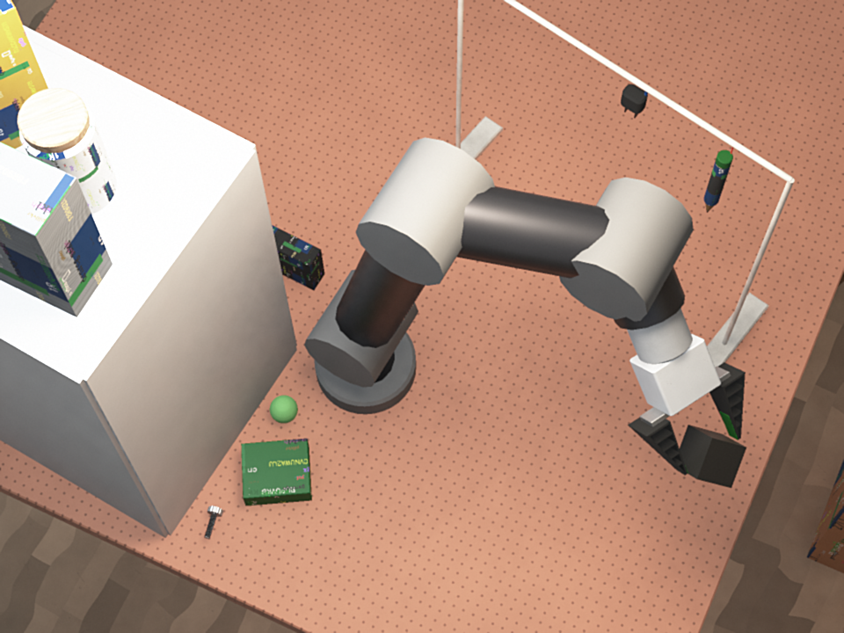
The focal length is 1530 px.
the box @ (x=276, y=472) how wide
8 cm
How much distance separates the camera from the marker @ (x=717, y=178)?
163 cm
